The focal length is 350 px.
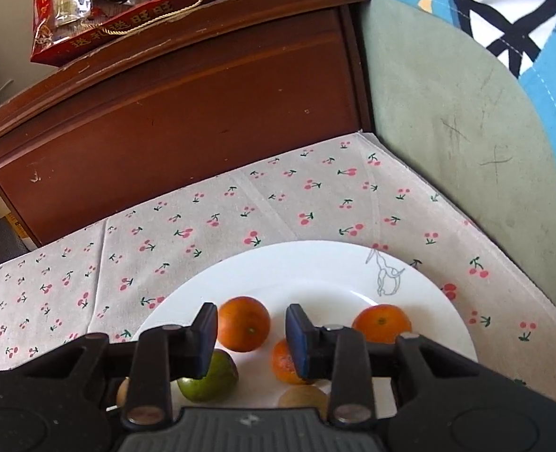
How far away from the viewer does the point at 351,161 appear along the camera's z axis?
0.324m

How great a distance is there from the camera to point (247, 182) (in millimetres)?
334

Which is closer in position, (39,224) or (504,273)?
(504,273)

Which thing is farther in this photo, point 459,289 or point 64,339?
point 64,339

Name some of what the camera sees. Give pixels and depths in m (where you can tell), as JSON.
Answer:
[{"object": "orange", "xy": [244, 323]}, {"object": "plate", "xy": [300, 261], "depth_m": 0.230}]

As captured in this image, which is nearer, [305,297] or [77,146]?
[305,297]

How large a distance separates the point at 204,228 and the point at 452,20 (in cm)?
24.6

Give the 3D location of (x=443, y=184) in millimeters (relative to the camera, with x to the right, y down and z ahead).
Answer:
(135, -33, 260)

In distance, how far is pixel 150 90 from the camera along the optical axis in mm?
303

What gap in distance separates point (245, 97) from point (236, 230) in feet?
0.446

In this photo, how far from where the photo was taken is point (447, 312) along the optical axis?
16.9 cm

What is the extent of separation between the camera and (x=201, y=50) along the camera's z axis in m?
0.290

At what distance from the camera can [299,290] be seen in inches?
8.61

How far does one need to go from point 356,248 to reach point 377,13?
0.213 metres

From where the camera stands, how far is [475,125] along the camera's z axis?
191 mm

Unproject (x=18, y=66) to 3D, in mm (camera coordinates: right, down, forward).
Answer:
(-574, -364, 568)

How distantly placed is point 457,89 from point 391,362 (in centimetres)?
18.8

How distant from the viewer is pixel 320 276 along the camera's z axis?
0.219 meters
